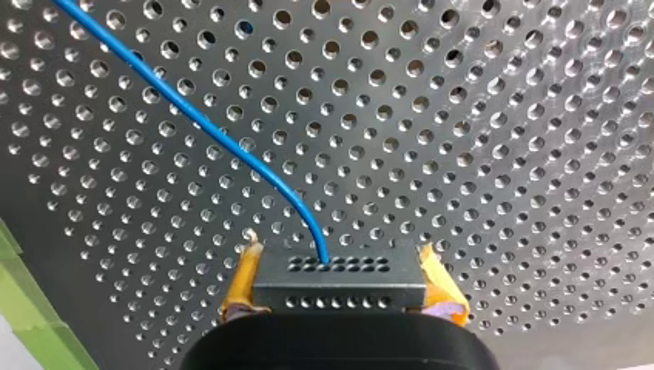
From the point at (406, 250), how far is the point at (255, 111)?
(a) 24.6 centimeters
(b) 15.9 centimeters
(c) 10.3 centimeters
(d) 6.7 centimeters
Answer: (b)
From the point at (11, 77), how far is the point at (264, 233)?
(a) 46.6 centimeters
(b) 23.1 centimeters
(c) 32.8 centimeters
(d) 16.3 centimeters
Answer: (d)
From the point at (230, 245), how far is the point at (522, 50)?
(a) 9.8 centimeters
(b) 20.7 centimeters
Answer: (b)
Please report the distance between the lens and the point at (406, 250).
(a) 37.9 centimeters
(b) 12.3 centimeters
(c) 66.5 centimeters
(d) 21.6 centimeters
Answer: (b)
